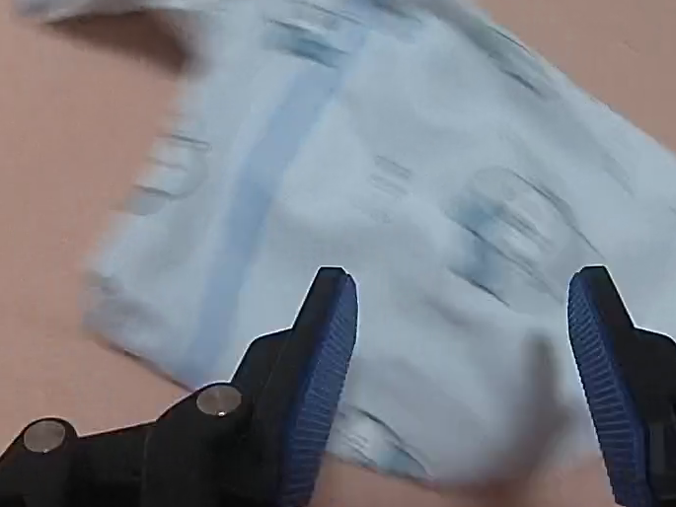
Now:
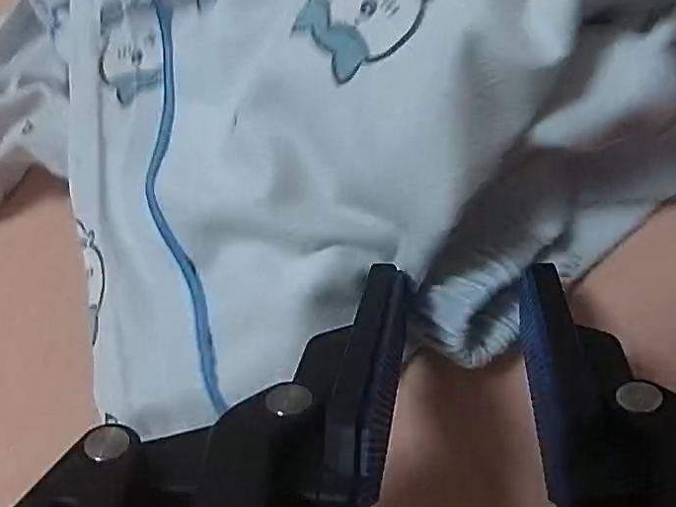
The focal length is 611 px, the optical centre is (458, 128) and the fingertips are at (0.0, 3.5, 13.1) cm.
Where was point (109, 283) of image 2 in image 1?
[199, 194]
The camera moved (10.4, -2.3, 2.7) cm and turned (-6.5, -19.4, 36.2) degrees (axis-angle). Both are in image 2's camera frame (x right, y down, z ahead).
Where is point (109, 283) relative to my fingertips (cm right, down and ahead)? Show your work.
Same point in image 1: (199, 194)
Lens distortion: too large to triangulate
Estimated depth ≈ 14.2 cm
Right of the camera ≈ -9.5 cm
Down from the camera ≈ 4.2 cm
From the fingertips = (right, down, depth) − fingertips = (-9.5, 4.2, 14.2) − (0.0, 3.5, 13.1) = (-9.5, 0.7, 1.1) cm
Between the fingers? no
